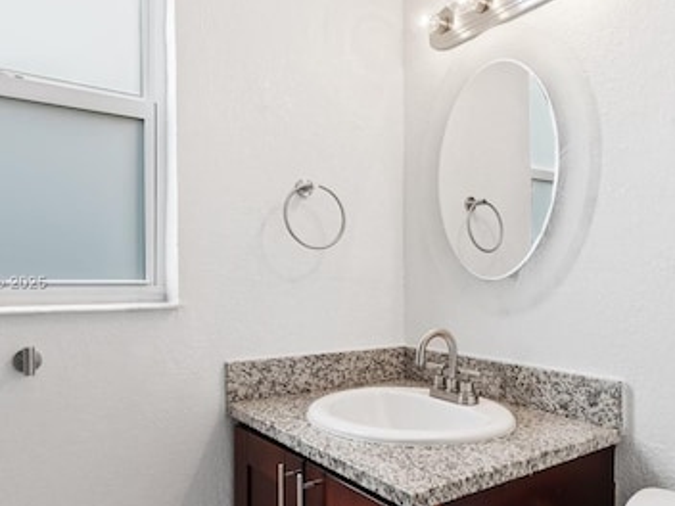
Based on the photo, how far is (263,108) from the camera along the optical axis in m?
1.64

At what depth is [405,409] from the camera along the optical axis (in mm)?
1513

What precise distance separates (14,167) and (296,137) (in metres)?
0.67

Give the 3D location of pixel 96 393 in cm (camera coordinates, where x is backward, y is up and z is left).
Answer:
(-142, -33, 54)

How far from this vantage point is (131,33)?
5.33ft

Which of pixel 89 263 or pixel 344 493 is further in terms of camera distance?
pixel 89 263

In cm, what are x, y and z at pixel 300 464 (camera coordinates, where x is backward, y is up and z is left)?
(-122, -44, 7)

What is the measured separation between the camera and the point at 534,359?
139 cm

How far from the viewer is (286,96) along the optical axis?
1673 mm

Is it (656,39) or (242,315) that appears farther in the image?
(242,315)

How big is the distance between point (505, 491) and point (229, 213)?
97cm

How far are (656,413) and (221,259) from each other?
109cm

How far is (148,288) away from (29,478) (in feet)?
1.61

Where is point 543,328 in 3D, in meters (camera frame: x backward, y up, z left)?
(-1.37, -0.18, -0.50)

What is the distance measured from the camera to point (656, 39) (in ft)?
3.77

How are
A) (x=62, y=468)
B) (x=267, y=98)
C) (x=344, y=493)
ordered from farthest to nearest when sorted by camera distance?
(x=267, y=98) → (x=62, y=468) → (x=344, y=493)

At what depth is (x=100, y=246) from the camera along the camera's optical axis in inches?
61.1

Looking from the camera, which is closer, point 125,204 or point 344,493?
point 344,493

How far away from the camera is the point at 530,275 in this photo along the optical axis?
1.40 metres

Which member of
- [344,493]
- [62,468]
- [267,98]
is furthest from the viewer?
[267,98]

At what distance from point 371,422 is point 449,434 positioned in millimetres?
417

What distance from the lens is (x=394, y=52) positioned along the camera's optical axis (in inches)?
72.9

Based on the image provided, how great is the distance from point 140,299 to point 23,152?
42cm
